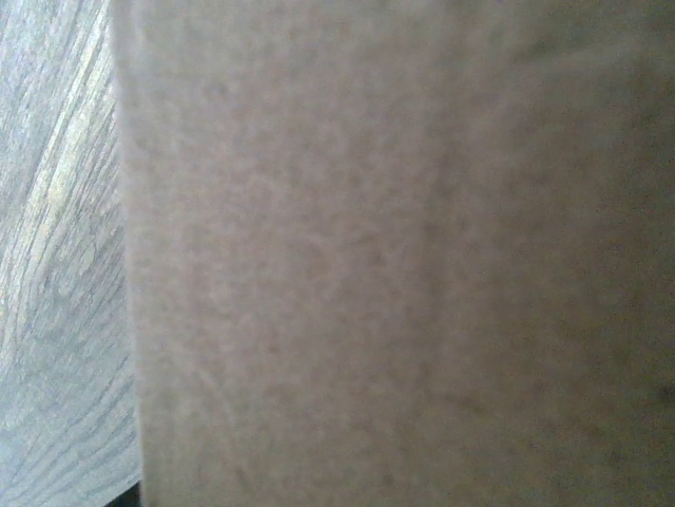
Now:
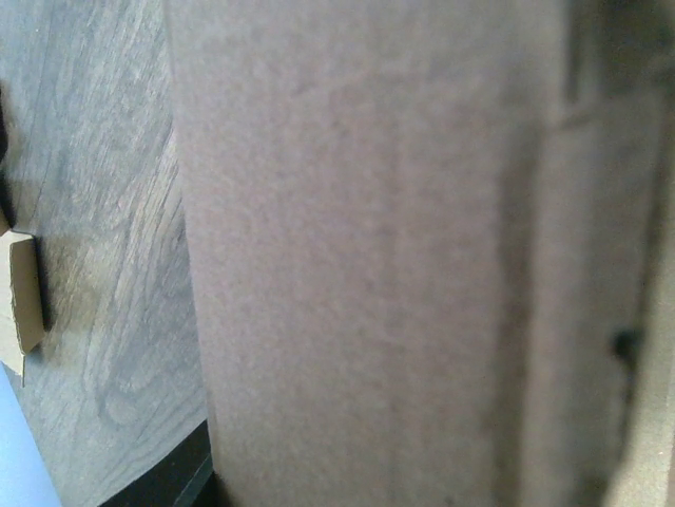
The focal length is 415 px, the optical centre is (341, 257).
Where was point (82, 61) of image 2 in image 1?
out of view
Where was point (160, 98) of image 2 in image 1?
[22, 150]
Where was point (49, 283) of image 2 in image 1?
out of view
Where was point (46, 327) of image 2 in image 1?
out of view
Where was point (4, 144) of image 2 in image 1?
out of view
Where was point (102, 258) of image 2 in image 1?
out of view
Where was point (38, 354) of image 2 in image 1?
out of view
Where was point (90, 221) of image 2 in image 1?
out of view
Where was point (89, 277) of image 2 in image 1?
out of view
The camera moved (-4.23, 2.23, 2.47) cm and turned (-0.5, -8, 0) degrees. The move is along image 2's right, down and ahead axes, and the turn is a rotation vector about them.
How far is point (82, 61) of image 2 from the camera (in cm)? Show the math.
Match in image 1: out of view, so can't triangulate
Depth by eye ≈ 24.3 cm
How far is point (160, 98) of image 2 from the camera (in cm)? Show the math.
Match in image 1: (22, 150)
Lens distortion: small
With the camera's turn undone = (22, 150) rotated by (0.5, 8, 0) degrees = (105, 156)
Disparity in y = 156 - 98 = 58 px
Pixels from centre = 156 - 257 = -101 px
Depth = (focal length * move down - pixels from centre * move ahead) / disparity = (415 * 2.23 - (-101) * 2.47) / 58 = (925.45 - (-249.47)) / 58 = 1174.92 / 58 = 20.3 cm
